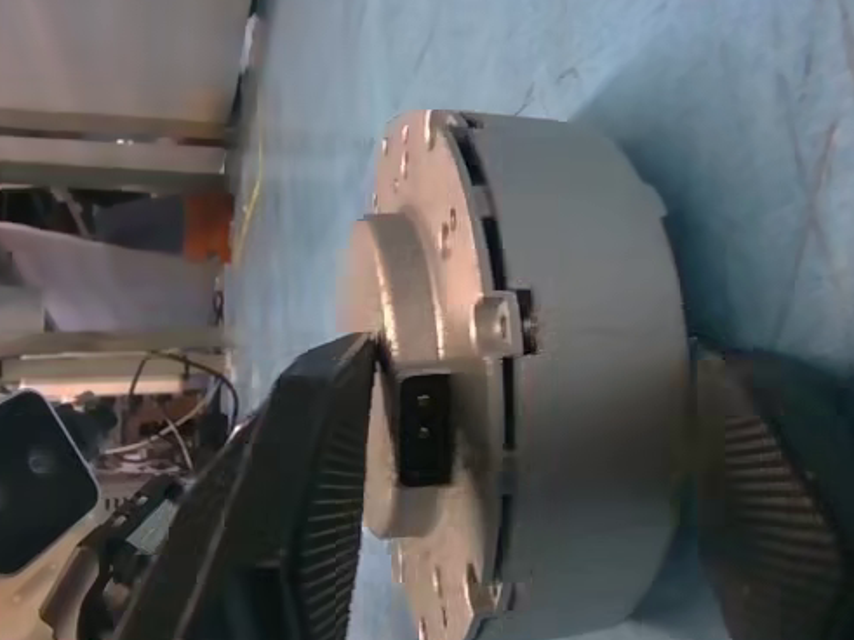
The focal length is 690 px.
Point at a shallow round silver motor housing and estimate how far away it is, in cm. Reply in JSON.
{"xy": [510, 268], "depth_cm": 8.9}
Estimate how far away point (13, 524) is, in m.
0.18
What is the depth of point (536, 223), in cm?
9.4
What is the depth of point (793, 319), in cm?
8.8
